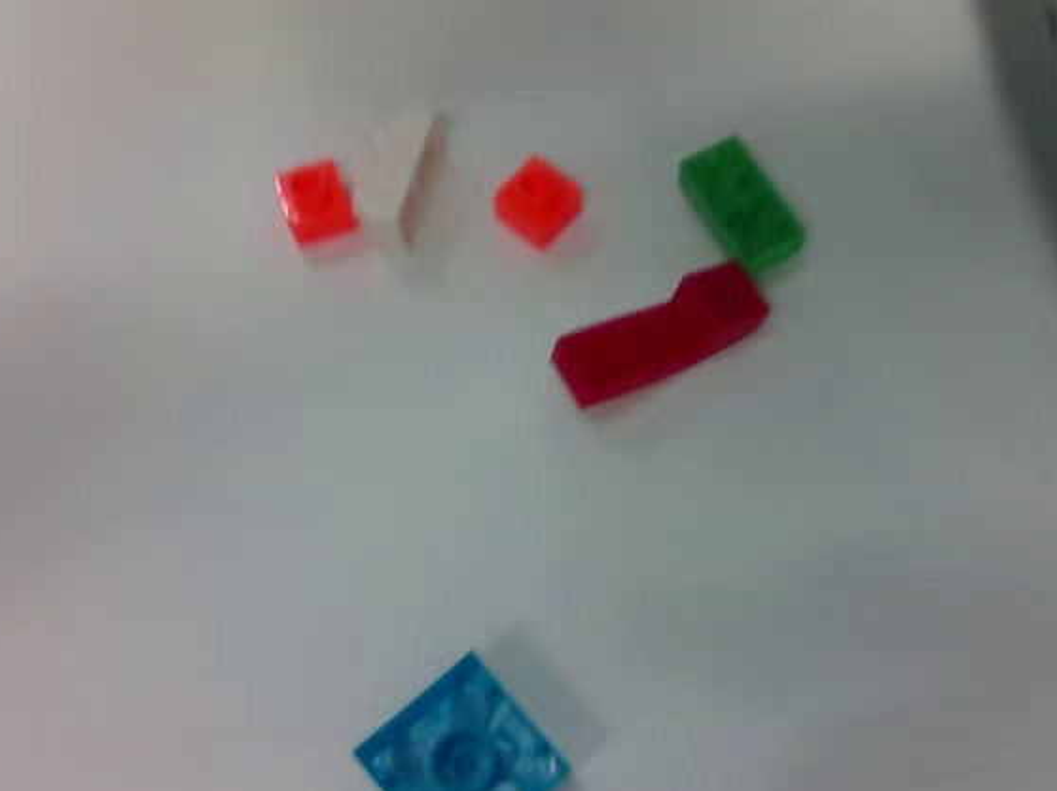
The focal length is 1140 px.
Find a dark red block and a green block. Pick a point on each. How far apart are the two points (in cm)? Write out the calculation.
Dark red block: pixel (607, 360), depth ≈ 24.8 cm
Green block: pixel (737, 199), depth ≈ 26.1 cm
Gap in the image plane ≈ 4.8 cm
Depth gap = 26.1 − 24.8 = 1.3 cm
Total distance = √(gap in the image plane² + depth gap²) = √(4.8² + 1.3²) = 5.0 cm
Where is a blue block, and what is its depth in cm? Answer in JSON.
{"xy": [463, 765], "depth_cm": 21.8}
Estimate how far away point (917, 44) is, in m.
0.286
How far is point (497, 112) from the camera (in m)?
0.286
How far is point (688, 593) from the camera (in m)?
0.239
